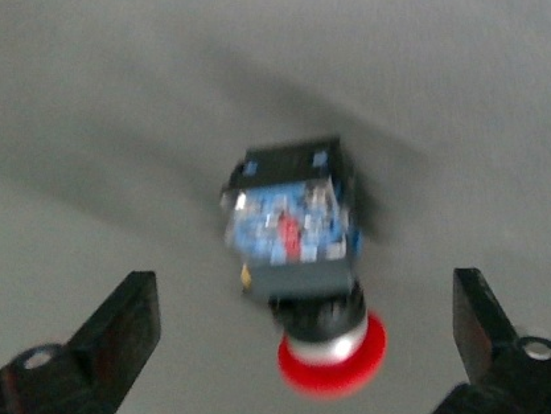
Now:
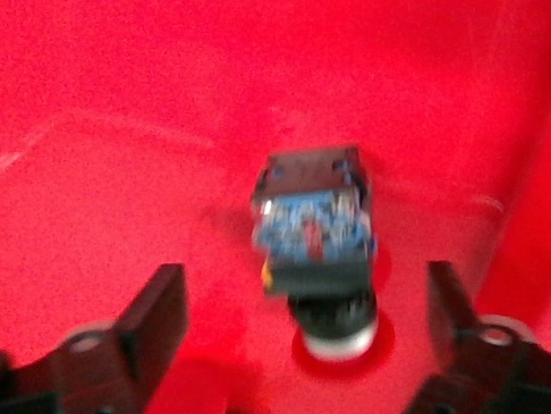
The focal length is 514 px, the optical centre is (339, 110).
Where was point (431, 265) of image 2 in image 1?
on the gripper
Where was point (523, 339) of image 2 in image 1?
on the gripper
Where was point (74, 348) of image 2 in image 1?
on the gripper
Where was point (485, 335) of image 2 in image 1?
on the gripper
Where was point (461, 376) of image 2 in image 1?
on the gripper
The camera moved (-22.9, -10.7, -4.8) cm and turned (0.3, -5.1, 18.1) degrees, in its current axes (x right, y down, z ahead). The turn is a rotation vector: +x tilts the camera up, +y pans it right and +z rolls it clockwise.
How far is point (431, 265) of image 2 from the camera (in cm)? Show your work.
Same point in image 1: it moves with the camera, so can't triangulate
Estimated depth ≈ 15.0 cm
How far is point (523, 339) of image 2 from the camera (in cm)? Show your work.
Same point in image 1: it moves with the camera, so can't triangulate
Estimated depth ≈ 10.9 cm
